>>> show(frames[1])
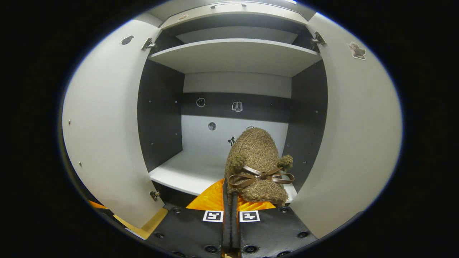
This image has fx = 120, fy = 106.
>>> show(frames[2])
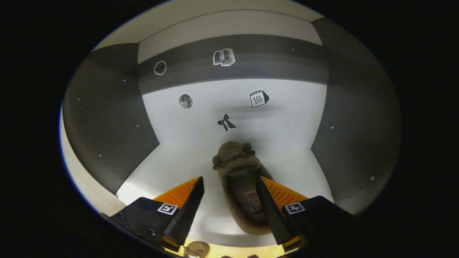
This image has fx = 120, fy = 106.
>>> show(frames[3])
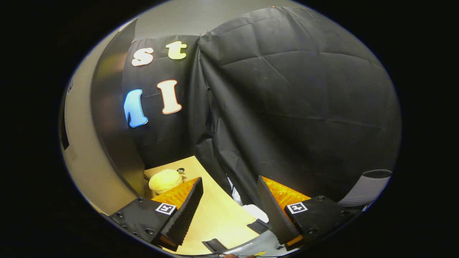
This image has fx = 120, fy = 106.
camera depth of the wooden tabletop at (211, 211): 36.0 centimetres
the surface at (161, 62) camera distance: 65.4 centimetres
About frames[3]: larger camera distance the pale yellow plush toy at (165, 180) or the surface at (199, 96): the surface at (199, 96)
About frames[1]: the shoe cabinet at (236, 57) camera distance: 28.8 centimetres
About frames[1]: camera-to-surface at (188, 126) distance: 52.9 centimetres
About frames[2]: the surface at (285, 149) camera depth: 29.0 centimetres
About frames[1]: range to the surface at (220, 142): 52.4 centimetres
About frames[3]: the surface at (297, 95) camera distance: 43.2 centimetres
